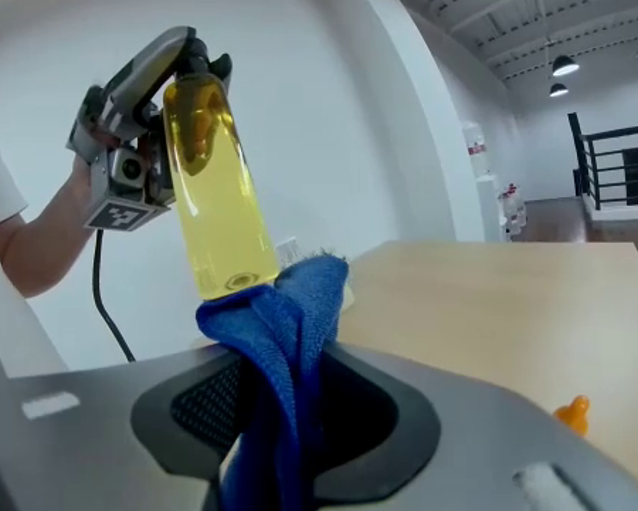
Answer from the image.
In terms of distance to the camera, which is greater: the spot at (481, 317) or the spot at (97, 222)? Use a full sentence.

Of the spot at (481, 317) and the spot at (97, 222), the more distant from the viewpoint is the spot at (481, 317).

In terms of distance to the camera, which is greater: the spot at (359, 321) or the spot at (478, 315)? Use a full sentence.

Of the spot at (359, 321) and the spot at (478, 315), the more distant from the viewpoint is the spot at (359, 321).

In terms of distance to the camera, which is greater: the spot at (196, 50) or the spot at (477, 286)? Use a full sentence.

Of the spot at (196, 50) and the spot at (477, 286), the more distant from the viewpoint is the spot at (477, 286).

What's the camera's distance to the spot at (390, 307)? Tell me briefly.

The spot at (390, 307) is at a depth of 566 mm.

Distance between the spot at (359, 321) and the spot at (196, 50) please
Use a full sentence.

Going straight from the spot at (359, 321) to the spot at (196, 50) covers 582 mm.

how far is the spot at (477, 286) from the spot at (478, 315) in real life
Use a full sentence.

From the spot at (478, 315) to the spot at (477, 286) it is 130 mm.

